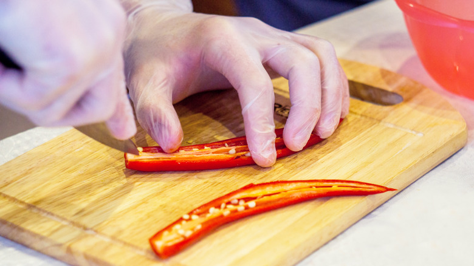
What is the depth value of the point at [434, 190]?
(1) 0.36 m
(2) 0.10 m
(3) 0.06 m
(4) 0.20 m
1
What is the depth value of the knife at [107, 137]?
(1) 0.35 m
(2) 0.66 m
1
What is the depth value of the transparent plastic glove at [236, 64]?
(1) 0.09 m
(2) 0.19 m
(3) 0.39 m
3
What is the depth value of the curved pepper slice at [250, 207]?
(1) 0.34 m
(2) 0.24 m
1
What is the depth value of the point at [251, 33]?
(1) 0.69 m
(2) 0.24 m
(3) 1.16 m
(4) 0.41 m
4
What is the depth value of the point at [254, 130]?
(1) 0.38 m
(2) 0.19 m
1
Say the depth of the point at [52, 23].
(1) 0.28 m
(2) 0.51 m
1
